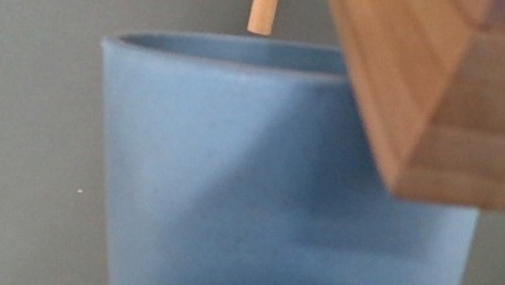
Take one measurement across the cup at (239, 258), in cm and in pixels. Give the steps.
True size ≈ 6.6 cm
Edge pixels: (109, 258), (466, 258)
Size in pixels = 466 - 109 = 357 px
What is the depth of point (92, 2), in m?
0.396
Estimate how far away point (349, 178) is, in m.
0.081
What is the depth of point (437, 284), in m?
0.100
